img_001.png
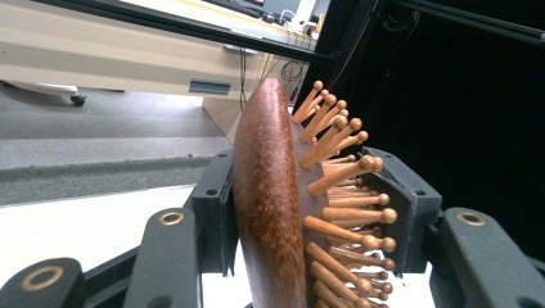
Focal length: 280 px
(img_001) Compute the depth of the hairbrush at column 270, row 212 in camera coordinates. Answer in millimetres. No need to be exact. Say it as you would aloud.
Sixty-seven millimetres.
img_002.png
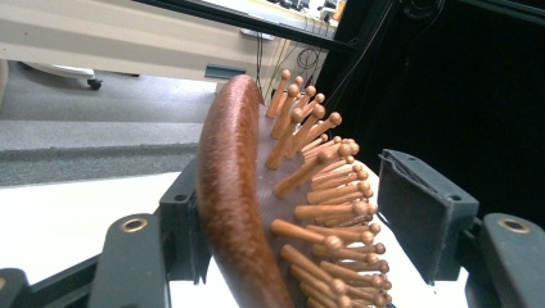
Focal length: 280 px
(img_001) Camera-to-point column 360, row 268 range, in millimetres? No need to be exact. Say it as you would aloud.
Eighty-six millimetres.
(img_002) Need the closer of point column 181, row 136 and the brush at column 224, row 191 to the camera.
The brush at column 224, row 191.
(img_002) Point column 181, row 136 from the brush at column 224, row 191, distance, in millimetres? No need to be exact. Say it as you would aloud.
One thousand five hundred eight millimetres.
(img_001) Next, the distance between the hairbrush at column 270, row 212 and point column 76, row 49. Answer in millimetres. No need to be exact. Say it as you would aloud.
One thousand two hundred sixty-nine millimetres.
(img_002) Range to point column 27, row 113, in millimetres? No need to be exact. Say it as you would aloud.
One thousand two hundred thirty-eight millimetres.
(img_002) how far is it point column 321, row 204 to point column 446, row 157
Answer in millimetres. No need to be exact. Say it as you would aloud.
One thousand two hundred ninety millimetres.
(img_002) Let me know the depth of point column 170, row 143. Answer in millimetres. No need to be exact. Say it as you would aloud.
One thousand four hundred twenty-three millimetres.
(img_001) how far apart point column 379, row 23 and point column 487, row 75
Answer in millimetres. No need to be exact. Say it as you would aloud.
Four hundred seventy-one millimetres.
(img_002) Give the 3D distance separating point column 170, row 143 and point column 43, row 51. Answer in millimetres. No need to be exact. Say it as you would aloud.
Six hundred twelve millimetres.
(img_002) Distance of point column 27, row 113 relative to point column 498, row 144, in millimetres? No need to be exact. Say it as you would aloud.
One thousand nine hundred forty-six millimetres.
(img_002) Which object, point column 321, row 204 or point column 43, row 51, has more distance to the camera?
Point column 43, row 51.
